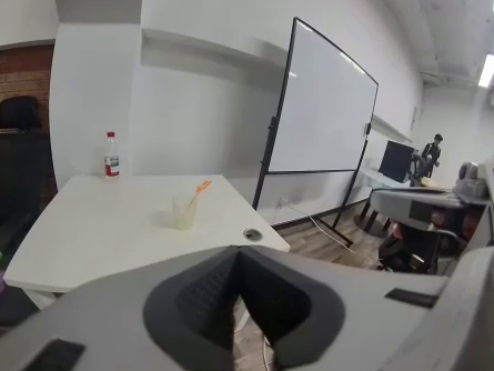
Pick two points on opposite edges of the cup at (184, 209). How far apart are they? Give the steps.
Physical size ≈ 11.0 cm
Opposite edges: (184, 193), (184, 229)
Size in pixels = 229 - 193 = 36 px
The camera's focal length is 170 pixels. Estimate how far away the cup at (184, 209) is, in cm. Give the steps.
Distance = focal length × physical size / size in pixels = 170 × 11.0 / 36 = 51.9 cm
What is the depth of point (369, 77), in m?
1.010
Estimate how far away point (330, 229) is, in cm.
162.2
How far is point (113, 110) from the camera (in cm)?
63.5
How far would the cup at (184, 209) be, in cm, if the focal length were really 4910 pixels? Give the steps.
Distance = focal length × physical size / size in pixels = 4910 × 11.0 / 36 = 1500.3 cm
